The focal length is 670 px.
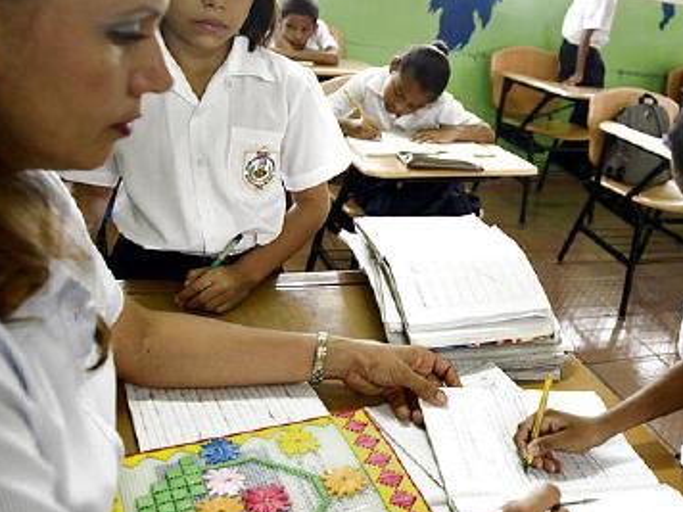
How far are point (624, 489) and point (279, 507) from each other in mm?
437

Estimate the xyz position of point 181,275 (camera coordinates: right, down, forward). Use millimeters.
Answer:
(-335, 36, 1473)

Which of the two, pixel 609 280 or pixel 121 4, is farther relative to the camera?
pixel 609 280

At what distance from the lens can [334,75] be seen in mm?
3868

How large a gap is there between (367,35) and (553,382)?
13.4 feet

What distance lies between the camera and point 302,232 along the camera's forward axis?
4.96 ft

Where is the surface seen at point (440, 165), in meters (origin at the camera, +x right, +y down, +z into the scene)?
(0.40, -0.36, 2.63)

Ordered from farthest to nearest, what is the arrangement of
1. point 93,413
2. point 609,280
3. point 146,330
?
1. point 609,280
2. point 146,330
3. point 93,413

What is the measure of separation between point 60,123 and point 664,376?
1041mm

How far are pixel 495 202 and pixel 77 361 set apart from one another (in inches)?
166

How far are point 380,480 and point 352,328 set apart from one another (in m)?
0.39

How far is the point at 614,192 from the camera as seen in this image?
11.2ft

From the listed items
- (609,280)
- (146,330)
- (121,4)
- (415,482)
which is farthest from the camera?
(609,280)

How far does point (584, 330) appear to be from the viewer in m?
3.06

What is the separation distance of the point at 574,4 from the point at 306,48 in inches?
85.0

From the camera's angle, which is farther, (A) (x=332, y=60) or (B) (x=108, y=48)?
(A) (x=332, y=60)

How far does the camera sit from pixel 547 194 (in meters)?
4.95

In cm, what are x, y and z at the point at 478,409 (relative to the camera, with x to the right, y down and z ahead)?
(19, 21, 96)

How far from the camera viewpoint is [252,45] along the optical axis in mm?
1430

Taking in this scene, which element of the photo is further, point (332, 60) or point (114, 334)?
point (332, 60)

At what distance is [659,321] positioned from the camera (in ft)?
10.6

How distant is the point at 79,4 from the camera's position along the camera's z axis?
0.43m

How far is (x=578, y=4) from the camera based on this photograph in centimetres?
473
